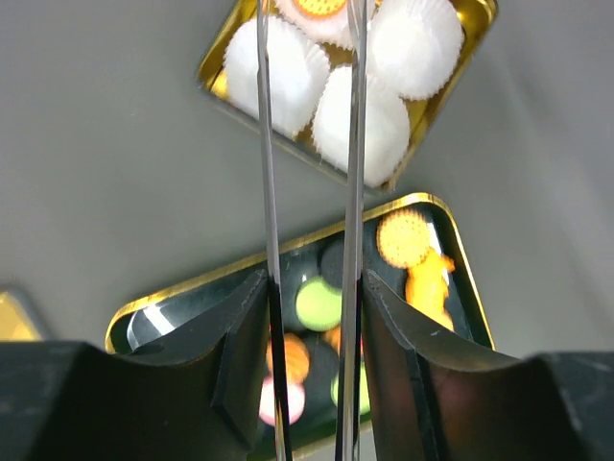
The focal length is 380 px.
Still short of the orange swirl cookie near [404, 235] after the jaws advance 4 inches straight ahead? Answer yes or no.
yes
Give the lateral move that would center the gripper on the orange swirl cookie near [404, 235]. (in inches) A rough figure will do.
3 inches to the right
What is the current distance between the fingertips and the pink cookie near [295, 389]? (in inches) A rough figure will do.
9 inches
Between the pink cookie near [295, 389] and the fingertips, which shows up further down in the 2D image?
the pink cookie near [295, 389]
